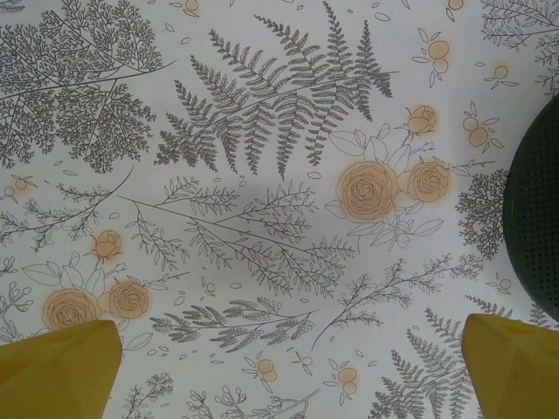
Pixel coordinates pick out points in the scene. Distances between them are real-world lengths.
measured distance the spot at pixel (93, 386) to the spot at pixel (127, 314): 16 cm.
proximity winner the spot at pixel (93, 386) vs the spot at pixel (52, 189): The spot at pixel (93, 386).
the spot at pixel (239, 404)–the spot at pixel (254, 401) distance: 1 cm.
